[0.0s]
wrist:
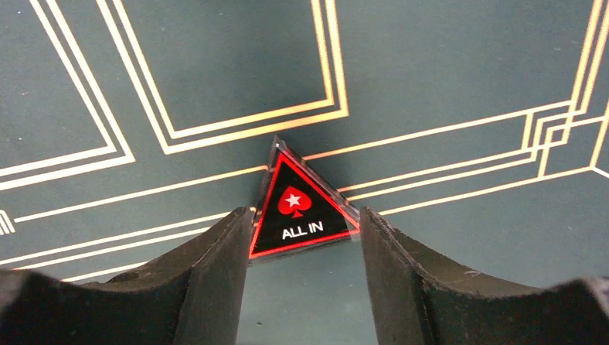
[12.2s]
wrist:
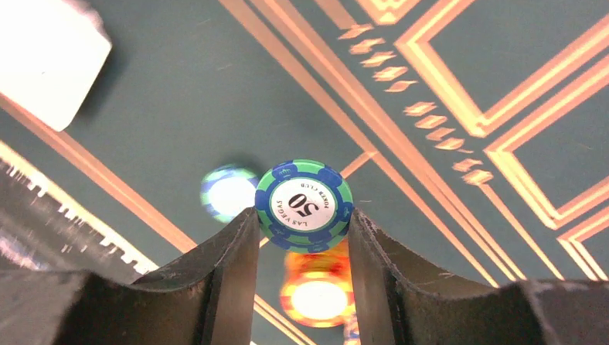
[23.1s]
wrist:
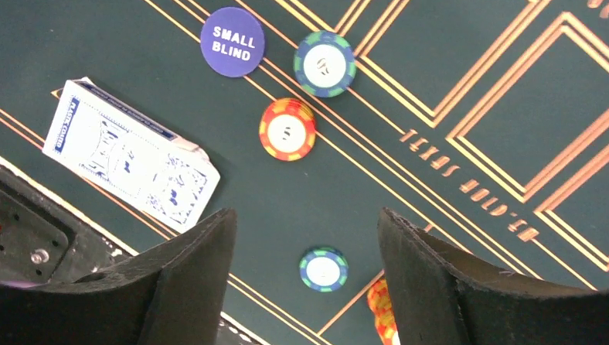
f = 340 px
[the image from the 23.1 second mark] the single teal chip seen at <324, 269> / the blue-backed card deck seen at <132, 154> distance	0.18 m
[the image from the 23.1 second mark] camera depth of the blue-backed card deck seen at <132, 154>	0.26 m
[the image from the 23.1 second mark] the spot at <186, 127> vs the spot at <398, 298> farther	The spot at <186, 127>
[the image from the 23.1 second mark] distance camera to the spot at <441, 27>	0.22 m
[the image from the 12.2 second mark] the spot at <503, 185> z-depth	0.22 m
